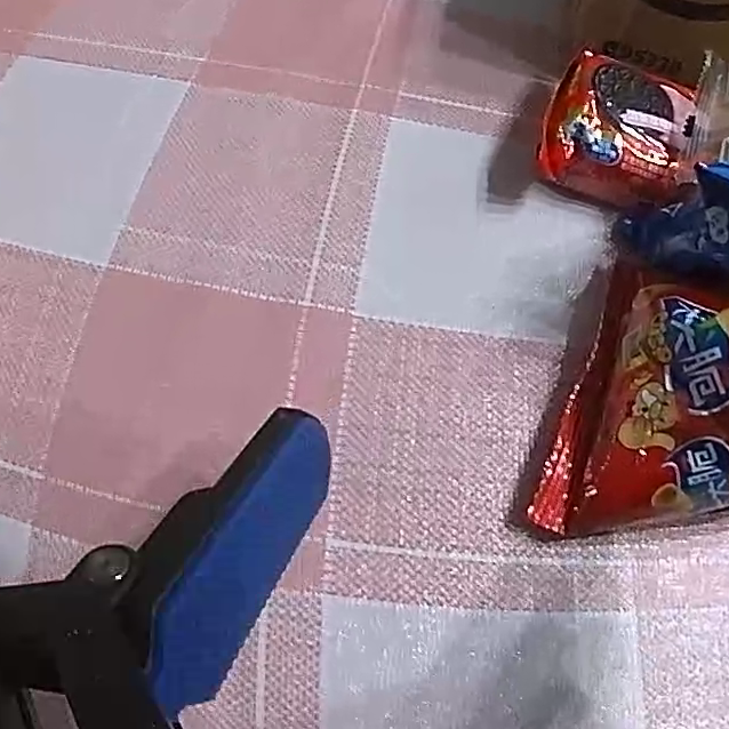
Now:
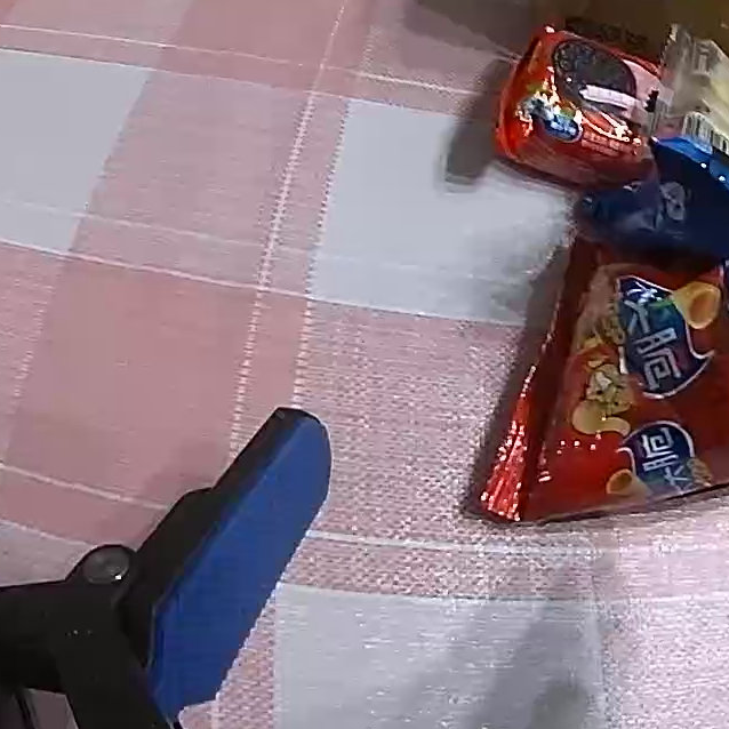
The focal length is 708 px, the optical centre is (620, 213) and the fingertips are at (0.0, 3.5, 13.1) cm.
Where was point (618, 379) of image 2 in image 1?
[663, 397]
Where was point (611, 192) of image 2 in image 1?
[650, 214]
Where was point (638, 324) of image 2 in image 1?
[684, 344]
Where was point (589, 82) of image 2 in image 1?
[628, 106]
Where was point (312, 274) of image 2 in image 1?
[357, 291]
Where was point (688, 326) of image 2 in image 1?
out of view
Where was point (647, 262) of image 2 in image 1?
[689, 283]
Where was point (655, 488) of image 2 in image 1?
[698, 502]
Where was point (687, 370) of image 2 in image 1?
out of view
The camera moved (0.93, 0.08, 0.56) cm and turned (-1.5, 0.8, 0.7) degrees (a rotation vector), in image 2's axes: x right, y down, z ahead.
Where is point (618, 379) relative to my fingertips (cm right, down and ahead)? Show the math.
In image 1: (663, 397)
Lens distortion: small
Without the rotation = (663, 397) rotated by (1.5, -0.8, -0.7) degrees = (655, 377)
Parallax in x = 655 - 618 = 37 px
Pixels from centre = 655 - 620 = 35 px
Depth = (focal length * move right - pixels from centre * move ahead) / parallax = (708 * 0.93 - 35 * 0.56) / 37 = (658.44 - 19.6) / 37 = 638.84 / 37 = 17.3 cm
Right of the camera = (x - centre x) * depth / focal length = (618 - 620) * 17.3 / 708 = 0.0 cm
Down from the camera = (y - centre y) * depth / focal length = (379 - 213) * 17.3 / 708 = 4.1 cm
Offset = (right, down, depth) - fingertips = (0.0, 4.1, 17.3) - (0.0, 3.5, 13.1) = (0.0, 0.6, 4.2) cm
Between the fingers? no
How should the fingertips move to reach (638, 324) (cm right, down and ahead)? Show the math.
In image 1: (684, 344)
Lens distortion: small
Without the rotation = (684, 344) rotated by (1.5, -0.8, -0.7) degrees = (675, 324)
Parallax in x = 675 - 638 = 37 px
Pixels from centre = 675 - 620 = 55 px
Depth = (focal length * move right - pixels from centre * move ahead) / parallax = (708 * 0.93 - 55 * 0.56) / 37 = (658.44 - 30.8) / 37 = 627.64 / 37 = 17.0 cm
Right of the camera = (x - centre x) * depth / focal length = (638 - 620) * 17.0 / 708 = 0.4 cm
Down from the camera = (y - centre y) * depth / focal length = (324 - 213) * 17.0 / 708 = 2.7 cm
Offset = (right, down, depth) - fingertips = (0.4, 2.7, 17.0) - (0.0, 3.5, 13.1) = (0.4, -0.8, 3.9) cm
Between the fingers? no
